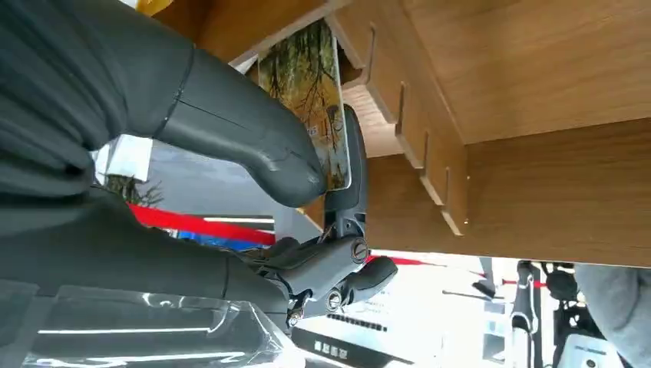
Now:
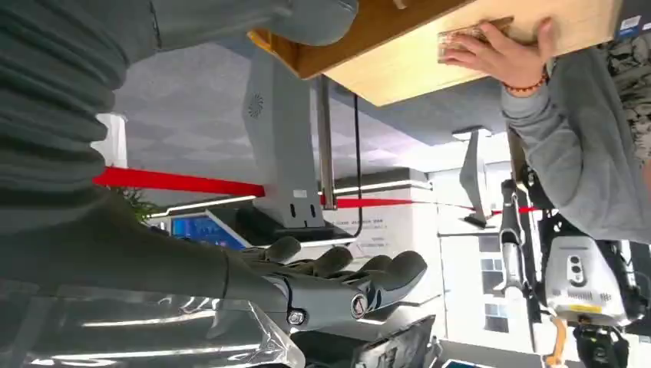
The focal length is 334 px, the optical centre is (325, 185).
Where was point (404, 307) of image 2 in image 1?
[398, 362]
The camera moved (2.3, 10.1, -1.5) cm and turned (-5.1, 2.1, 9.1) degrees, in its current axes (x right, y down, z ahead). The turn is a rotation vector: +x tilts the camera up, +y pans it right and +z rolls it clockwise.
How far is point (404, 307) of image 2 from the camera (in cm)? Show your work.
Same point in image 1: (398, 362)
Lens distortion: small
Without the rotation = (398, 362) rotated by (5.1, -2.1, -9.1) degrees = (406, 312)
Disparity in y = 312 - 307 = 5 px, too small to triangulate
Depth ≈ 504.5 cm
